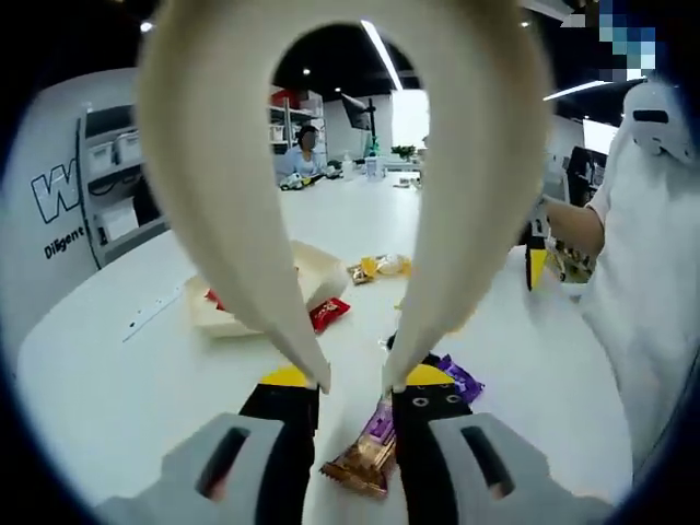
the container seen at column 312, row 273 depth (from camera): 31 cm
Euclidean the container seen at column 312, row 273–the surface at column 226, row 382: 18 cm
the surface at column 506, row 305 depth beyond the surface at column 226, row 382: 7 cm
